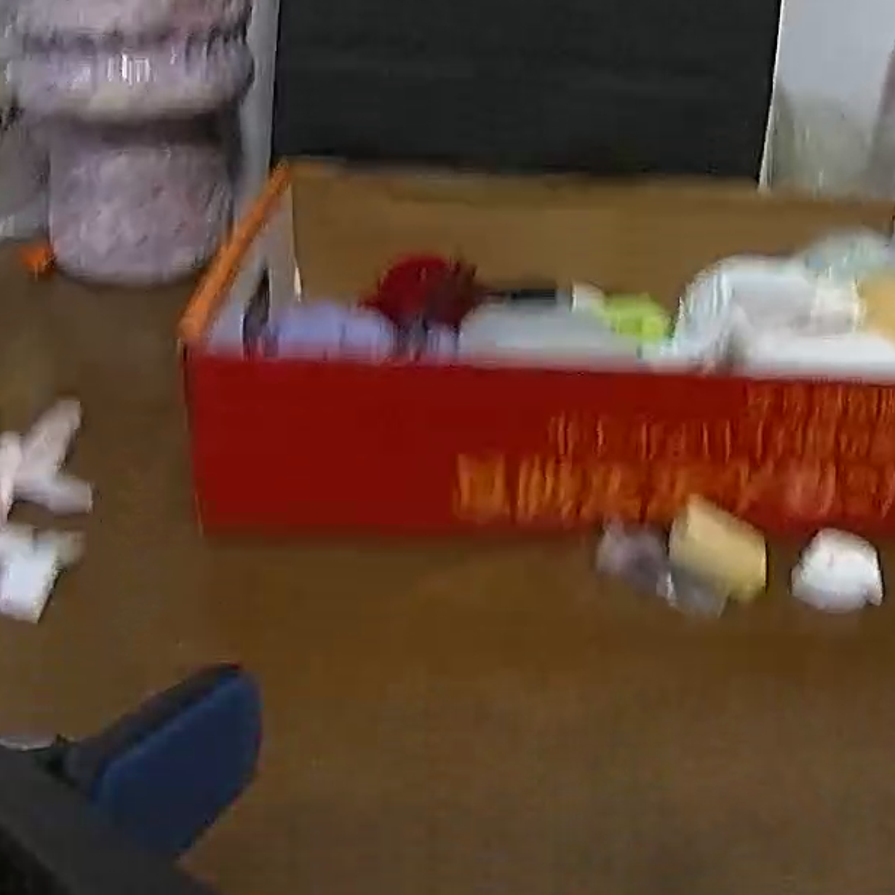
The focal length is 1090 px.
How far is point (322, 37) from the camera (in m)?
0.513
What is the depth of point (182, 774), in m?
0.113
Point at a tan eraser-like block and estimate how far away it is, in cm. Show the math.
Position in the image: (713, 543)
Opposite edges: (674, 524), (766, 577)
Span in pixels = √((766 − 674)² + (577 − 524)²) = 106 px
Physical span ≈ 3.6 cm
Distance from the camera = focal length × physical span / span in pixels = 1090 × 3.6 / 106 = 37.0 cm
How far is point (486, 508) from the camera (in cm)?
36.2
